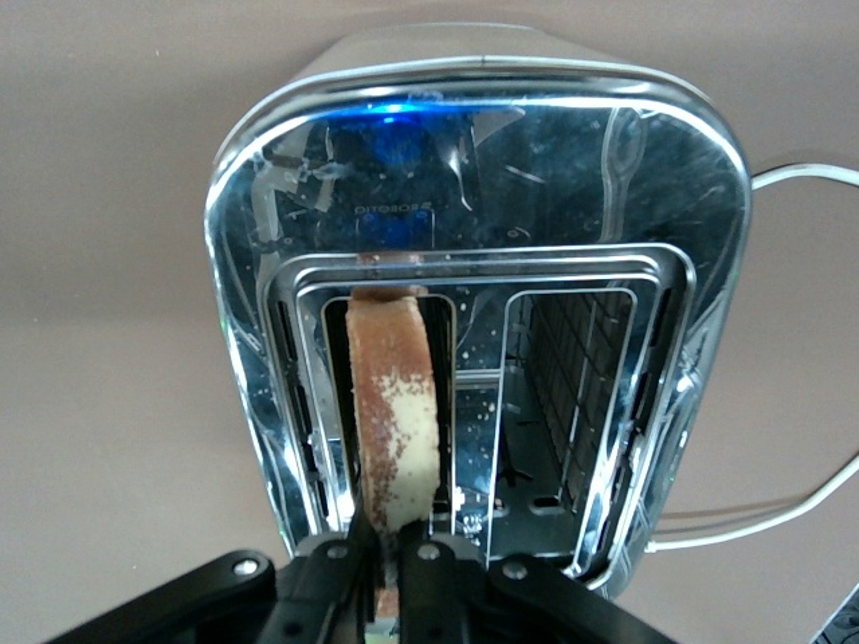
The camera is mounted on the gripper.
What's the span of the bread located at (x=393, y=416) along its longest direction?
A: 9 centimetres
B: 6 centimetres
B
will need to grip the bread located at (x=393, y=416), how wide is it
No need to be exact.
2 centimetres
